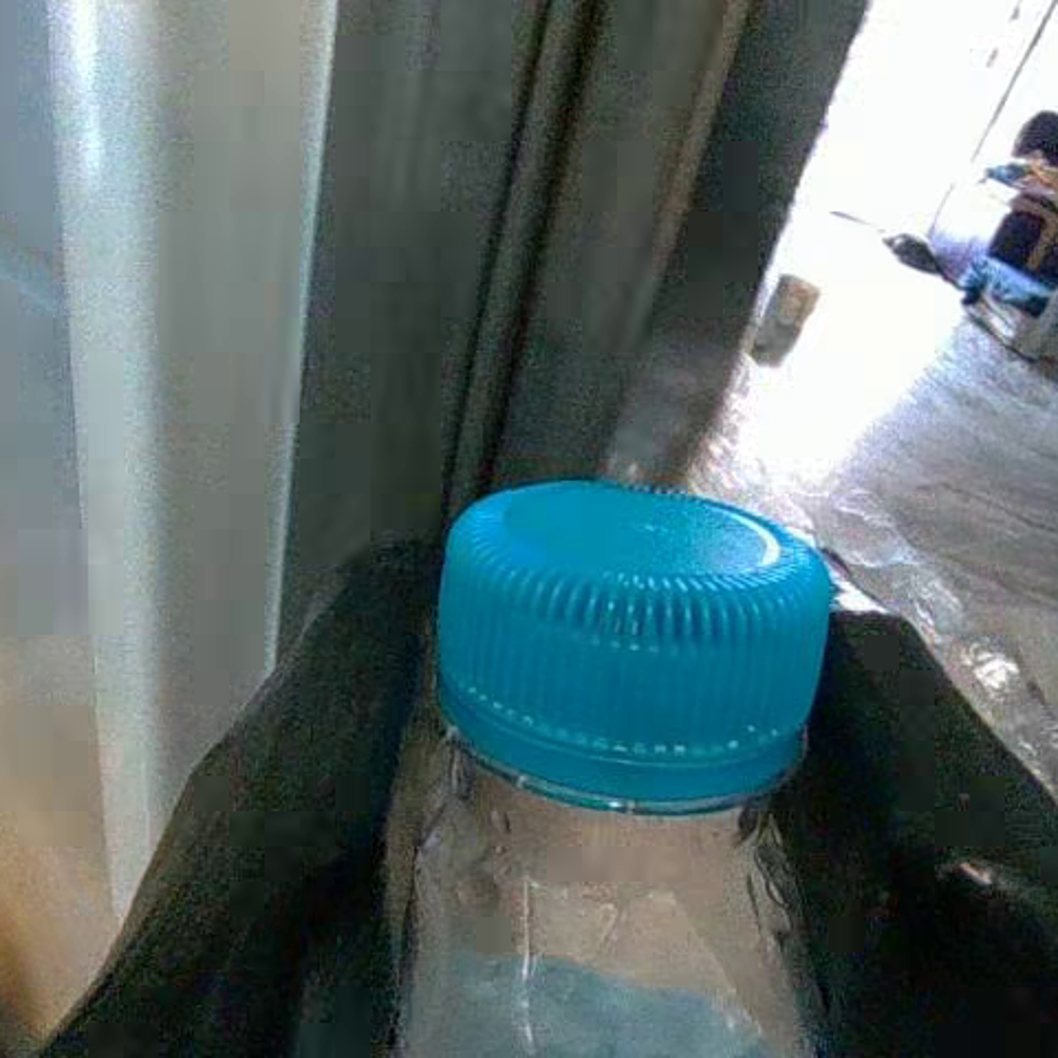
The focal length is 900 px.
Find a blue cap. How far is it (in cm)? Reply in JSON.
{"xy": [631, 638], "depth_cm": 5.9}
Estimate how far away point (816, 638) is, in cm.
6.6
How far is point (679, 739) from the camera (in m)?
0.060
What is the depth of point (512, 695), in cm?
6.3
